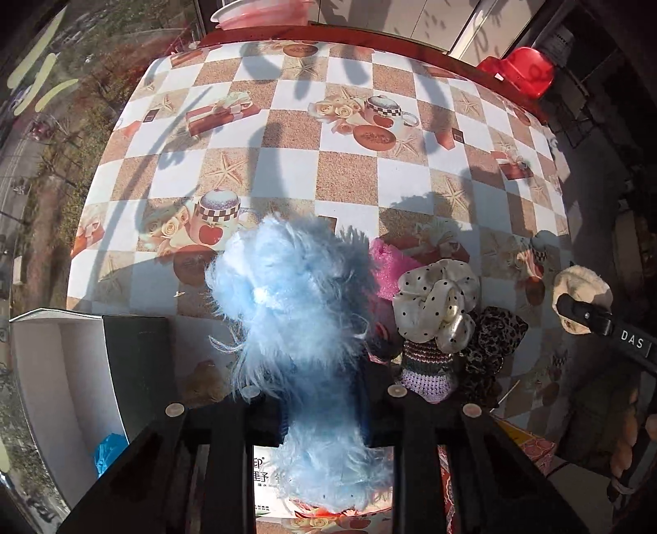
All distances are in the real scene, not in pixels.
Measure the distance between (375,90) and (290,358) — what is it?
1.172ft

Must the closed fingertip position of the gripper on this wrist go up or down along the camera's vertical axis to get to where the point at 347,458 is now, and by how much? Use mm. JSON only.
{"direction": "down", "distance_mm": 31}

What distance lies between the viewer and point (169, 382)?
198 millimetres

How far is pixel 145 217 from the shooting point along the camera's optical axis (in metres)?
0.23

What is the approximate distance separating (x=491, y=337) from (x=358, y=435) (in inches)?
7.92

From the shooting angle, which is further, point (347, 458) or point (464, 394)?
point (464, 394)

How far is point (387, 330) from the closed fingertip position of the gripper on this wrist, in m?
0.11

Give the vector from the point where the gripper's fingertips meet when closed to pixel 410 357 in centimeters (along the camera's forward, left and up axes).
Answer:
(7.1, -7.6, -3.1)

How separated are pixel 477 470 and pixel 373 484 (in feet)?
0.21

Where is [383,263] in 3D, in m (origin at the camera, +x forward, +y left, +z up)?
(0.221, -0.054, 0.016)

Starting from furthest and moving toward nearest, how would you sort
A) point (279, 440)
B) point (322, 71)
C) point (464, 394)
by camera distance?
1. point (322, 71)
2. point (464, 394)
3. point (279, 440)

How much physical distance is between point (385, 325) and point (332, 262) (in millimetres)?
154

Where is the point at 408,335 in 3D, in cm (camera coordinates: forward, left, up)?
(18.4, -6.7, -4.2)

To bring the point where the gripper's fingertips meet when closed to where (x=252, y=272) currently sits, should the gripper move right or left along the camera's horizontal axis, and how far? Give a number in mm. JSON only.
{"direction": "left", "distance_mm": 23}

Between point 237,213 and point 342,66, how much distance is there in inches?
10.63

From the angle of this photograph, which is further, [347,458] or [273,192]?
[273,192]

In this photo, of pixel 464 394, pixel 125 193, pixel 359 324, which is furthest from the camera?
pixel 125 193

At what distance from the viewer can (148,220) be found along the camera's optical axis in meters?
0.23

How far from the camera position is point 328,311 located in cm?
8.3

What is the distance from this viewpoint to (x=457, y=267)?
7.86 inches

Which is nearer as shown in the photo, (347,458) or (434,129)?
(347,458)

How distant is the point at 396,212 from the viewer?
25.1 centimetres

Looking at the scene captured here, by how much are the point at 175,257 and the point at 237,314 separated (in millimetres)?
191

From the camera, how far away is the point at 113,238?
0.22 meters

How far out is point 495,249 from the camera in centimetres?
25.8

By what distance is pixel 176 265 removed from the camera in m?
0.23

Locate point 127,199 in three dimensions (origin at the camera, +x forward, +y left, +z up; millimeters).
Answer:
(227, 237, 99)
